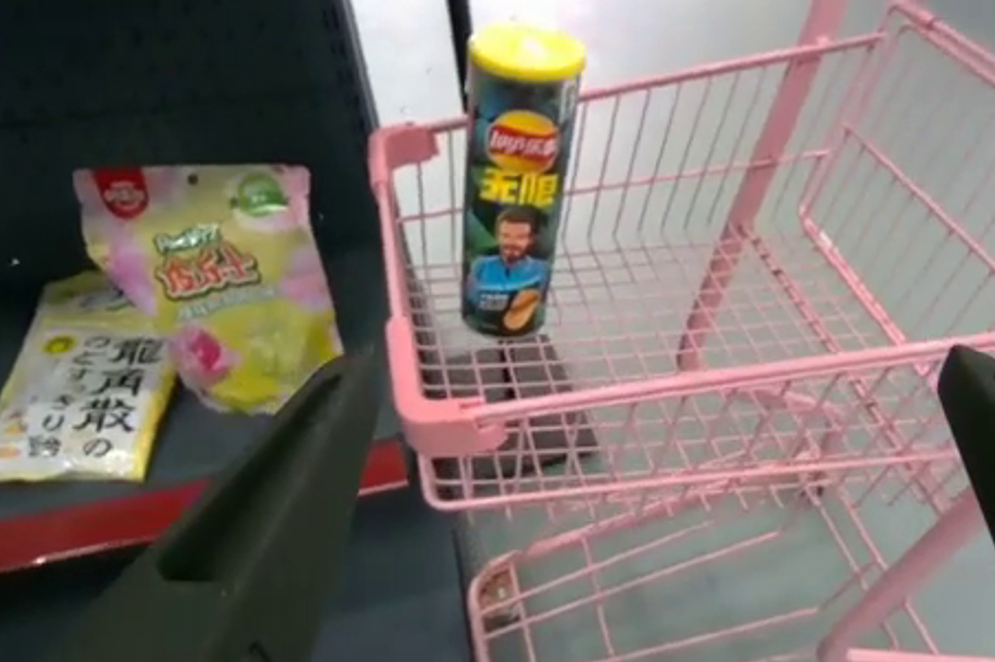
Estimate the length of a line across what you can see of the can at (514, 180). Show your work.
Actual size ≈ 6.2 cm
Endpoints: (467, 178), (564, 184)
Size in the image = √((564 - 467)² + (184 - 178)²) = 97 px
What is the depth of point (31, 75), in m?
0.608
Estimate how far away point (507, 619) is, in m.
0.955
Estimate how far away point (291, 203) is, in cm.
53.1
